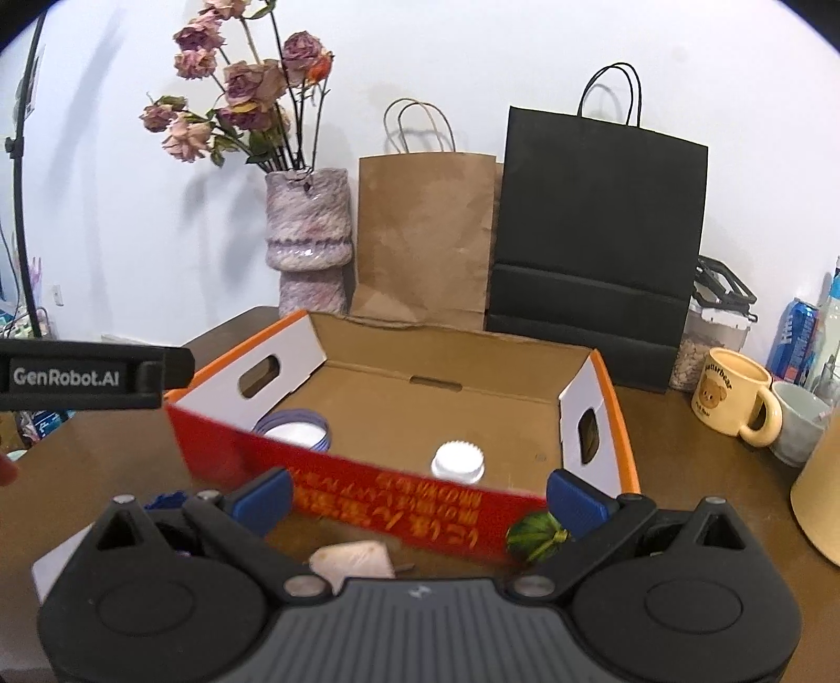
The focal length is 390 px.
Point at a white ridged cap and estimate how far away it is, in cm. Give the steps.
Position in the image: (459, 461)
Endpoints: (435, 456), (484, 466)
Span in the image = √((484 − 435)² + (466 − 456)²) = 50 px
Real span ≈ 3.9 cm
Depth = focal length × real span / span in the image = 390 × 3.9 / 50 = 30.4 cm
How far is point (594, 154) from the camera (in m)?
0.37
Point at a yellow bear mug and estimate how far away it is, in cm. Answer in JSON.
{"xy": [733, 387], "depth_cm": 34.4}
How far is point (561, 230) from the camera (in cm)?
41.8
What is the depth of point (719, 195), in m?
0.41
